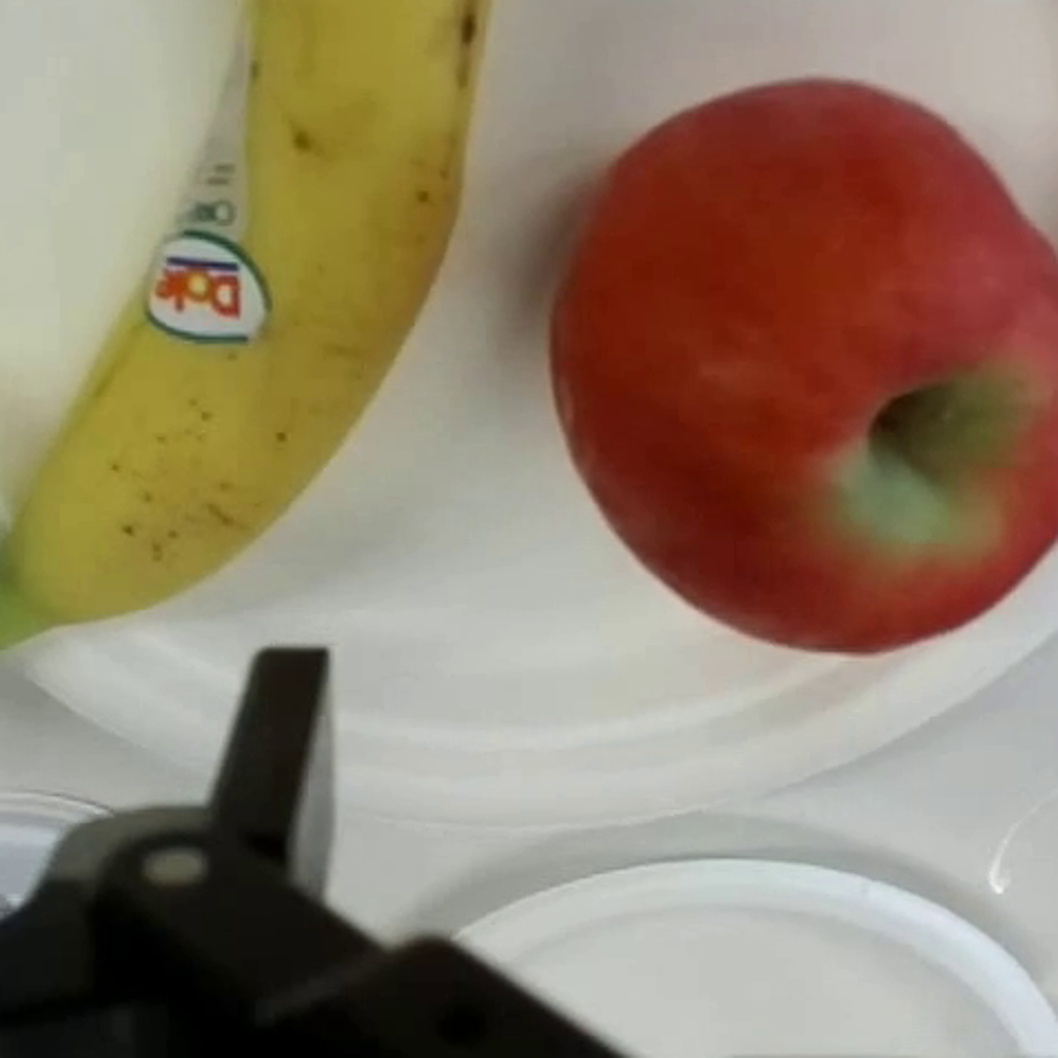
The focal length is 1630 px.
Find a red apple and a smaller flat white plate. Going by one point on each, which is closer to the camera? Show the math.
Red apple: pixel (806, 358), depth ≈ 19.3 cm
Smaller flat white plate: pixel (761, 965), depth ≈ 31.9 cm
Comparison: 19.3 < 31.9
Closer: red apple
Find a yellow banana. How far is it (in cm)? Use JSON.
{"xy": [340, 205], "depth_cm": 21.5}
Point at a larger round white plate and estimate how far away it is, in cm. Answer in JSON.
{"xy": [29, 205], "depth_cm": 24.2}
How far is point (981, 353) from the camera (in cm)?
19.7
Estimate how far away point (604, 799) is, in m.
0.287
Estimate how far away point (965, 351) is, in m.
0.196
